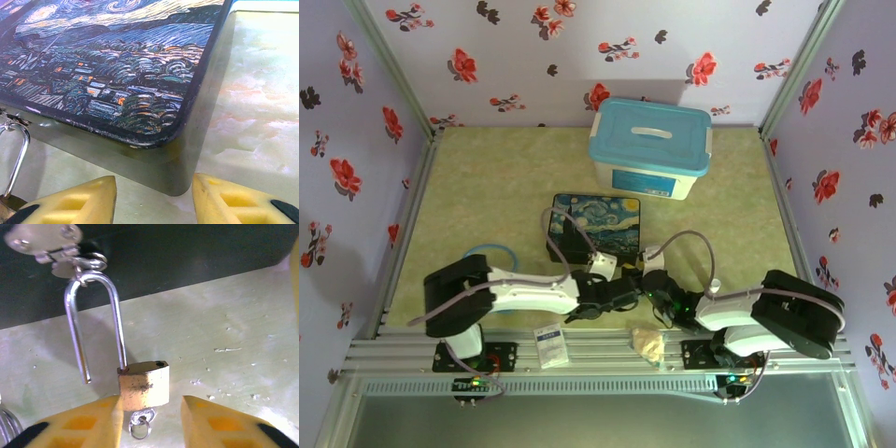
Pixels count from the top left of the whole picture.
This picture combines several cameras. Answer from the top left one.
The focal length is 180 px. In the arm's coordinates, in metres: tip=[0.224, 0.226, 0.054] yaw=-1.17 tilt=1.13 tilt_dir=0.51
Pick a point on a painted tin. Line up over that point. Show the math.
Painted tin: at (117, 70)
Spot straight below the gripper: (154, 183)
Offset right in the picture: about -0.008 m
Offset up in the picture: about 0.043 m
Picture right, in the arm's axes = (cos(yaw), sin(yaw)) = (cos(-1.17), sin(-1.17)) = (0.390, -0.921)
Picture up, in the arm's axes = (-sin(yaw), cos(yaw)) = (0.921, 0.390)
Move = offset right * picture right + offset up * picture up = -0.008 * (0.390, -0.921) + 0.043 * (0.921, 0.390) = (0.036, 0.024) m
New position = tip + move = (0.224, 0.226) + (0.036, 0.024) = (0.260, 0.250) m
Distance to move = sqrt(0.036^2 + 0.024^2) = 0.043 m
Lined up before moving (within 0.02 m)? 0.043 >= 0.02, so no
